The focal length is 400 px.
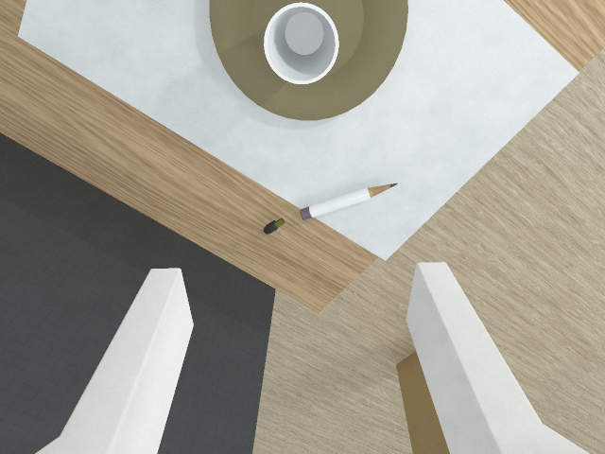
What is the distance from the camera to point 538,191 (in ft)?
4.657

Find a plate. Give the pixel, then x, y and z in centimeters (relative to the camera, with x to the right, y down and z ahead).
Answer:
(353, 69), at (5.6, -17.3, 43.5)

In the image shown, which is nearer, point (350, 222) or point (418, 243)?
point (350, 222)

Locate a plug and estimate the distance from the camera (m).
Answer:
(273, 226), 0.545 m

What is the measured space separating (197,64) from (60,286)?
0.402 metres

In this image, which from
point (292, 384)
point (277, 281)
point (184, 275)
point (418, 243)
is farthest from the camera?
point (292, 384)

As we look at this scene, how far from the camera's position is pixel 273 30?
36.5 centimetres

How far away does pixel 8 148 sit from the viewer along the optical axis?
72.3cm

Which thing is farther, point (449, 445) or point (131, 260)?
point (131, 260)

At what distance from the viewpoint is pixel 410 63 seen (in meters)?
0.437

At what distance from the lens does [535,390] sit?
202.3cm

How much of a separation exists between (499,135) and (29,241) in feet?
2.280

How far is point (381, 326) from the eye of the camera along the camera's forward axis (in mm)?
1820

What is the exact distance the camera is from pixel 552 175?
1.384 m

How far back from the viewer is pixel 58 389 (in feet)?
1.661

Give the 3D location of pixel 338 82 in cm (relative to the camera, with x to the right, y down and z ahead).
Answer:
(4.1, -16.1, 44.3)

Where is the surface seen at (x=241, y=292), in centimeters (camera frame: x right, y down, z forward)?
(-13.0, 14.0, 84.1)

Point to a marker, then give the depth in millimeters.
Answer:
(342,201), 517 millimeters

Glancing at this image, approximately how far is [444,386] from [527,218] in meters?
1.609

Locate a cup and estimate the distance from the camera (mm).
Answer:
(301, 43), 422 mm

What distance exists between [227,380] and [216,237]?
0.858 ft
